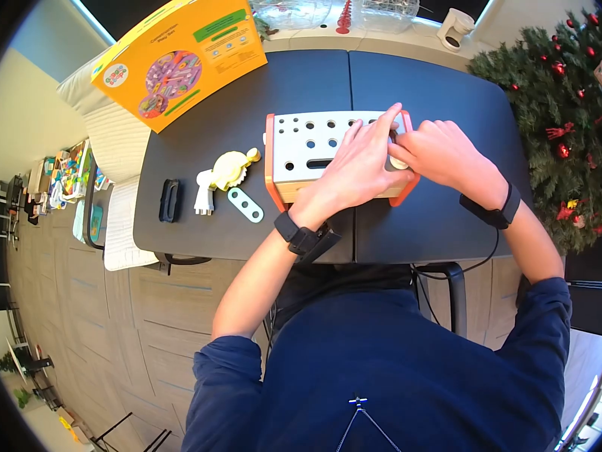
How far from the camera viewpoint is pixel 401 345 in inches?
12.37

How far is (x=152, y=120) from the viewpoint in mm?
512

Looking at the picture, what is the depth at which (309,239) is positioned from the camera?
28.9 centimetres

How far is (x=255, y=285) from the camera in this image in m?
0.285

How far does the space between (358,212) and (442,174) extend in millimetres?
256

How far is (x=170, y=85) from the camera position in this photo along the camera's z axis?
1.444 ft

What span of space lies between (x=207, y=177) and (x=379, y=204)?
0.391 m

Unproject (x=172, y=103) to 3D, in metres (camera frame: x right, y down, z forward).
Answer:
(-0.360, -0.331, 0.499)

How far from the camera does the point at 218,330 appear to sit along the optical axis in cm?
29.2

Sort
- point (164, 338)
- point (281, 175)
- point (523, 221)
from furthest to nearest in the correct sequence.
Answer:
point (164, 338)
point (281, 175)
point (523, 221)

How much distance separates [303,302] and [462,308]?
0.396 m

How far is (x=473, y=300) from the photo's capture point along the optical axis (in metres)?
1.087

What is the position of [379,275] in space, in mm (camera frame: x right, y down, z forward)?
(203, 130, 574)

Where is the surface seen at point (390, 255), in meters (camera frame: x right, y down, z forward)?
(0.199, 0.067, 0.487)

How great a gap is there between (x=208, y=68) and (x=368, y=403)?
2.493 feet

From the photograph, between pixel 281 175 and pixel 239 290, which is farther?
pixel 281 175

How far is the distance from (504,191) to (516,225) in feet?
0.161

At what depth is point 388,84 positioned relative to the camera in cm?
50.2

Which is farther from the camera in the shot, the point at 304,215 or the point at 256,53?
the point at 256,53

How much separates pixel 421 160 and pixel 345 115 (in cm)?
16.2

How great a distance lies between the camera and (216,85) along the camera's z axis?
1.746 ft

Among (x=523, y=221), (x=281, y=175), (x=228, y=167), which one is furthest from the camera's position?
(x=228, y=167)
